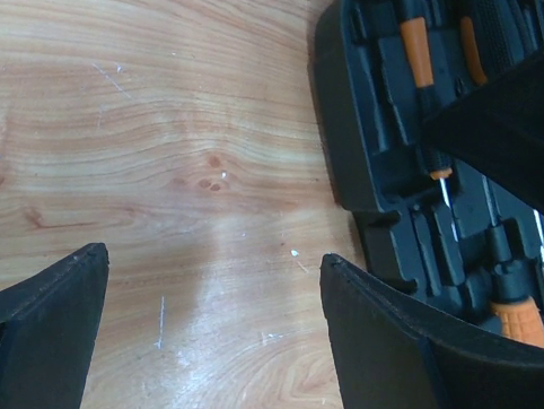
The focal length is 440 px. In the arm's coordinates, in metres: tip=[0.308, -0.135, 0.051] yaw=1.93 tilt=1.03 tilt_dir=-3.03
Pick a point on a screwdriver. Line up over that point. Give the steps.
Screwdriver: at (494, 31)
Where the gripper would land: (175, 257)
Offset right in the image ≈ 0.155 m
Offset up in the image ≈ 0.119 m
Image right, in the arm's axes = (cos(yaw), sin(yaw)) = (cos(1.93), sin(1.93)) = (-0.352, 0.936)
Image up, in the arm's axes = (-sin(yaw), cos(yaw)) = (-0.936, -0.352)
Move = offset right · image right + offset up · image up = 0.155 · (-0.352, 0.936) + 0.119 · (-0.936, -0.352) = (-0.166, 0.103) m
Target = tip + move = (0.308, -0.135) + (-0.166, 0.103) = (0.142, -0.032) m
Distance to move = √((-0.166)² + 0.103²) = 0.195 m
Lined up before the move (within 0.02 m)? 0.195 ≥ 0.02, so no
